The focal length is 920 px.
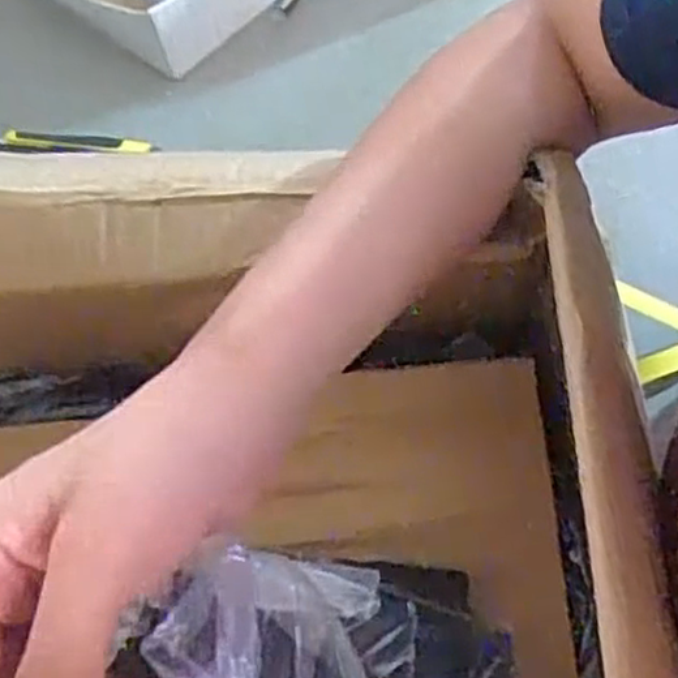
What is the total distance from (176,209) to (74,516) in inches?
6.93

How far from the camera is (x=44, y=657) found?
26.4cm

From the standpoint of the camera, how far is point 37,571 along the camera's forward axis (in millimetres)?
276

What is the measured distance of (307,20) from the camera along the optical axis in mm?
758

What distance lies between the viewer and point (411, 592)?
36.7cm

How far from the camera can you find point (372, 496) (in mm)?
437

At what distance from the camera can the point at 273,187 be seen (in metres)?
0.42

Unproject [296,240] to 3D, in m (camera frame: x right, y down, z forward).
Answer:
(-0.014, -0.036, 0.332)

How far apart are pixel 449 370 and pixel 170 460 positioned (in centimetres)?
19.6

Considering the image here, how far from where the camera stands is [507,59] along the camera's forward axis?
368 millimetres

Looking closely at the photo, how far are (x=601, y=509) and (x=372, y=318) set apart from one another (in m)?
0.11

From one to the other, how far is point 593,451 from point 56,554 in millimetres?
165

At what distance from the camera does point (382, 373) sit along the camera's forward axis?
1.484 ft

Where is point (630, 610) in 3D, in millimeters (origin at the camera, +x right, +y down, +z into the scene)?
(90, 82, 285)

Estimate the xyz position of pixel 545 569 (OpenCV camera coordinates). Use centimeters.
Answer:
(9.3, 10.1, 41.8)

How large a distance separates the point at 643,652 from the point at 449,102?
20.5 cm

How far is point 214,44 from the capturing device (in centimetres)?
72.3

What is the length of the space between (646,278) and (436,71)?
346 mm
